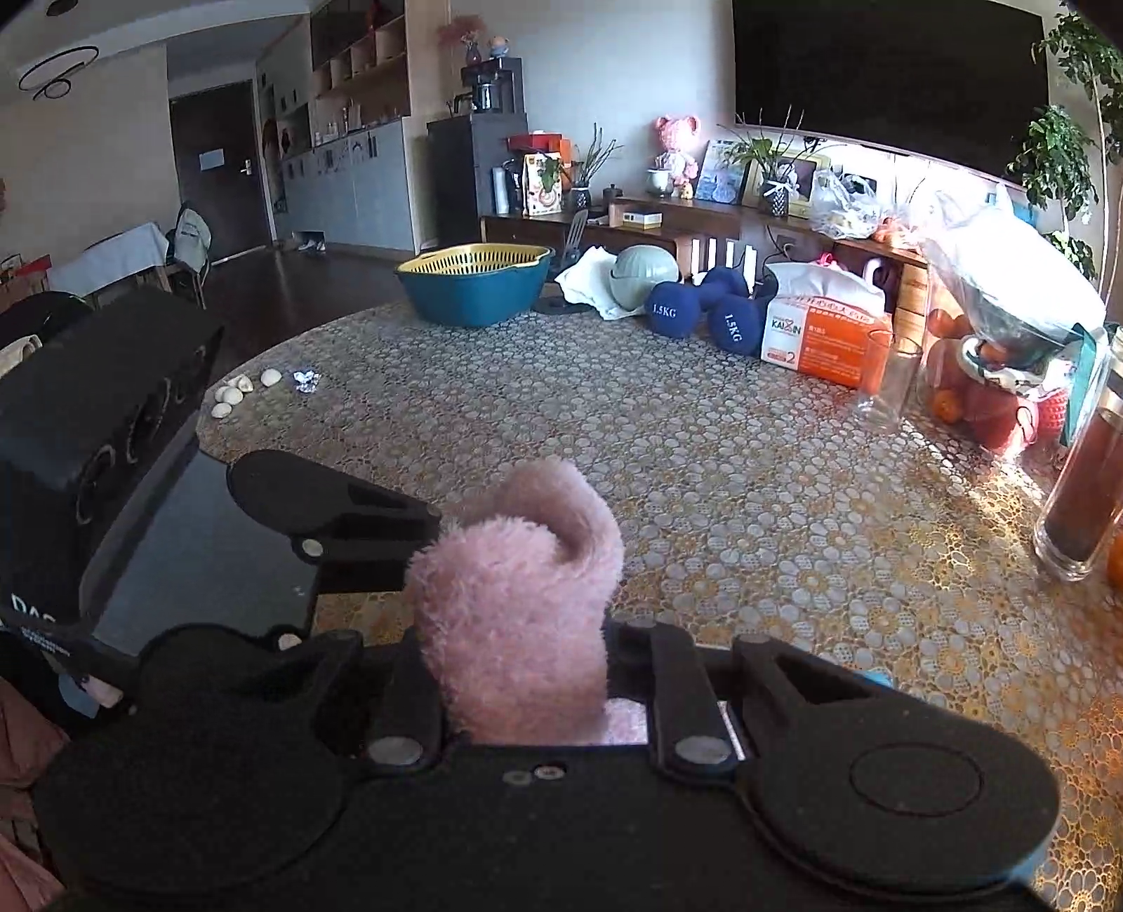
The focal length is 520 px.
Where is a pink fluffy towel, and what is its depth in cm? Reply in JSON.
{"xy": [509, 600], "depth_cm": 8.3}
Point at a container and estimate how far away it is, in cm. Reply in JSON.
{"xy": [469, 283], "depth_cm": 54.7}
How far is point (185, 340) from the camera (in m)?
0.108
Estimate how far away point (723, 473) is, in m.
0.351
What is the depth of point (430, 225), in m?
2.869
